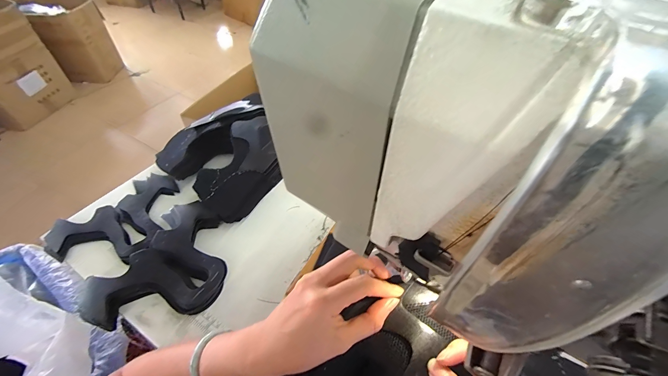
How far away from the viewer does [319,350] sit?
0.757 feet

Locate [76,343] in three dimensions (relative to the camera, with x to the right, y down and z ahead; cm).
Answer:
(-40.0, 24.1, 44.8)

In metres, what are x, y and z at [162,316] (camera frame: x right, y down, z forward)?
(-0.253, 0.189, 0.424)

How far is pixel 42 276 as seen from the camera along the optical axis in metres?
0.647

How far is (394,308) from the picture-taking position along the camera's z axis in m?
0.248

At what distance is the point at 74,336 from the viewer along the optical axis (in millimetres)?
448

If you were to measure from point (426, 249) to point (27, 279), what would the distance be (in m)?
0.905

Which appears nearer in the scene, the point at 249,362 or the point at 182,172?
the point at 249,362

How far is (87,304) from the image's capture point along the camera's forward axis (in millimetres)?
390

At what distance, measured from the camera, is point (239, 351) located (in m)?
0.258

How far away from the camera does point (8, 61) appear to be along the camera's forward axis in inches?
73.73

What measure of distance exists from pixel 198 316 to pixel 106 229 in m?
0.241

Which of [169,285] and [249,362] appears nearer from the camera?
[249,362]

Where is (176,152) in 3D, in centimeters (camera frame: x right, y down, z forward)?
(-30.6, -6.9, 56.1)

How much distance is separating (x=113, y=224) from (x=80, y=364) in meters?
0.217

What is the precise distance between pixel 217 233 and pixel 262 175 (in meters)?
0.133

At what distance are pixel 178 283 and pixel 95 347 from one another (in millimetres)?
314

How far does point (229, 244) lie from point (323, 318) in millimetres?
339

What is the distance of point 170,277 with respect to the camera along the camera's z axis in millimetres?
423

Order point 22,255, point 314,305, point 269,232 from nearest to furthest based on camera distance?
point 314,305, point 269,232, point 22,255

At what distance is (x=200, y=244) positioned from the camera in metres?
0.507

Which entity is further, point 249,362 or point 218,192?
point 218,192

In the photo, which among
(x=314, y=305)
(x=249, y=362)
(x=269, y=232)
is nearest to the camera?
(x=314, y=305)
